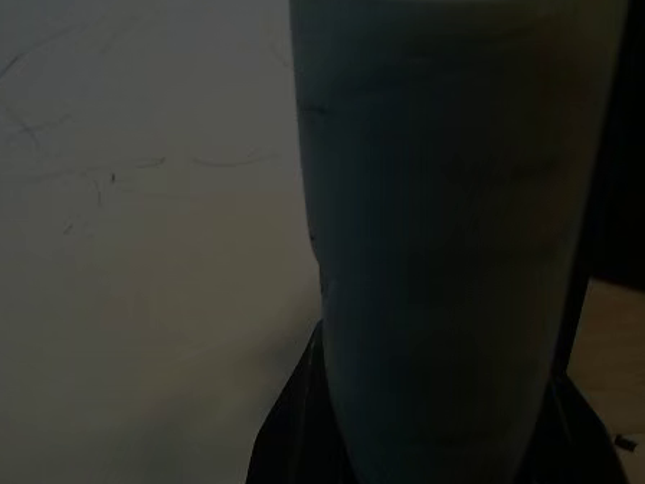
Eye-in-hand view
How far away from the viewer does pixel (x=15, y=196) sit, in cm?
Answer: Approximately 33.2 cm
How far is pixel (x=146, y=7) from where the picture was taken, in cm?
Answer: Approximately 26.9 cm
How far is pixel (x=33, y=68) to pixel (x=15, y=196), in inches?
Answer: Approximately 3.2 in
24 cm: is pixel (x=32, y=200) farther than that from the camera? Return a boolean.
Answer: True
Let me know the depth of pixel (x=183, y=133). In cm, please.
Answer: Approximately 31.3 cm
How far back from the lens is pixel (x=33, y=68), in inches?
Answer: Approximately 11.3 in
